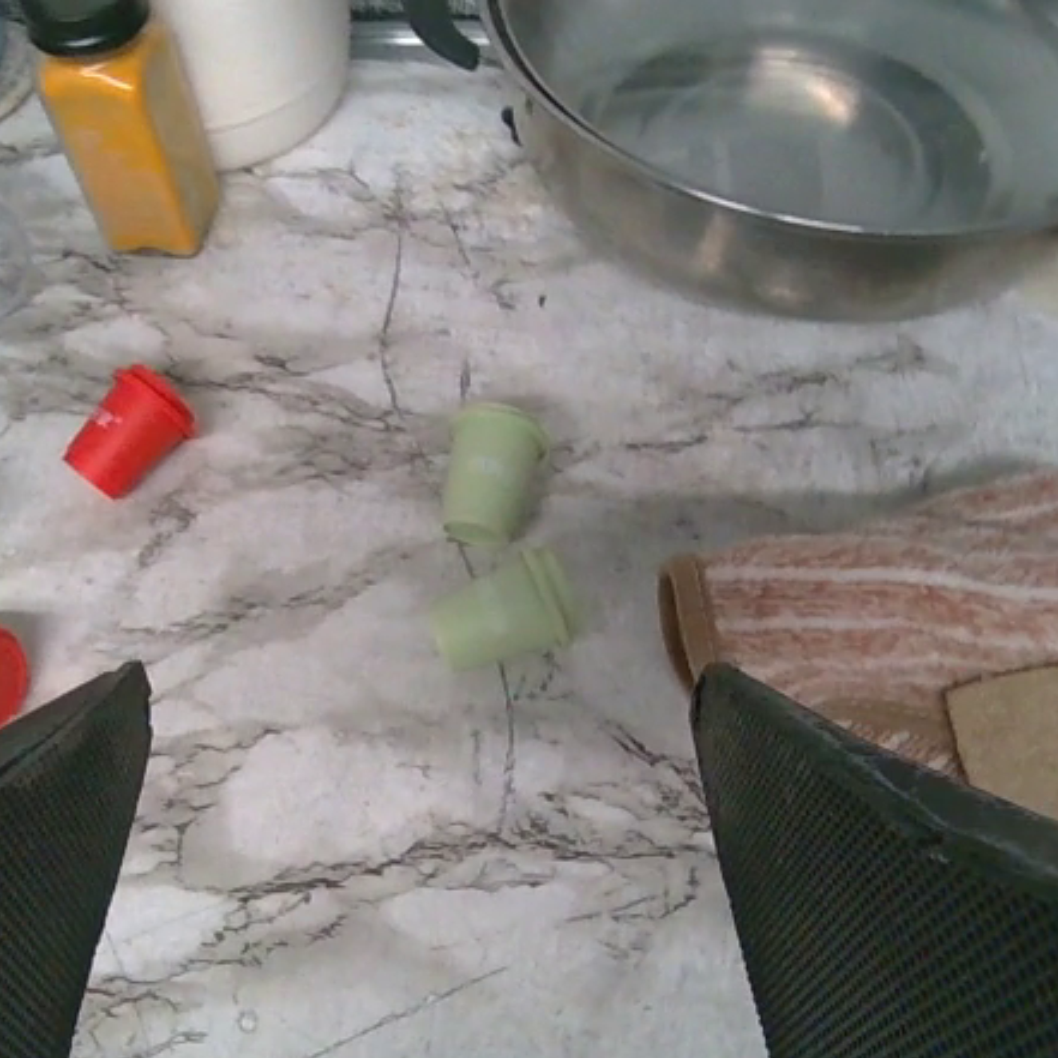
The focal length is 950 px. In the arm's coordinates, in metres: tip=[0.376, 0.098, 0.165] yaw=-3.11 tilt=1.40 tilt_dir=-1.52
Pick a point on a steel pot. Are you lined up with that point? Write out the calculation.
Steel pot: at (795, 157)
Going straight down, the gripper lands at: (451, 896)
Error right in the picture ≈ 0.157 m
Error up in the picture ≈ 0.317 m
Picture right, in the arm's axes = (cos(yaw), sin(yaw)) = (cos(-3.11), sin(-3.11)) = (-1.000, -0.032)
Picture up, in the arm's axes = (-sin(yaw), cos(yaw)) = (0.032, -1.000)
Move = error right × picture right + error up × picture up = 0.157 × (-1.000, -0.032) + 0.317 × (0.032, -1.000) = (-0.147, -0.322) m
Goal = tip + move = (0.376, 0.098) + (-0.147, -0.322) = (0.229, -0.224) m
Length of the move = √((-0.147)² + (-0.322)²) = 0.354 m
Lined up (within 0.02 m)? 0.354 ≥ 0.02, so no
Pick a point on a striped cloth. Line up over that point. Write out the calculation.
Striped cloth: at (1035, 569)
Going straight down, the gripper lands at: (451, 896)
Error right in the picture ≈ 0.165 m
Error up in the picture ≈ 0.074 m
Picture right, in the arm's axes = (cos(yaw), sin(yaw)) = (cos(-3.11), sin(-3.11)) = (-1.000, -0.032)
Picture up, in the arm's axes = (-sin(yaw), cos(yaw)) = (0.032, -1.000)
Move = error right × picture right + error up × picture up = 0.165 × (-1.000, -0.032) + 0.074 × (0.032, -1.000) = (-0.163, -0.079) m
Goal = tip + move = (0.376, 0.098) + (-0.163, -0.079) = (0.213, 0.019) m
Length of the move = √((-0.163)² + (-0.079)²) = 0.181 m
Lined up before the move (within 0.02 m)? 0.181 ≥ 0.02, so no
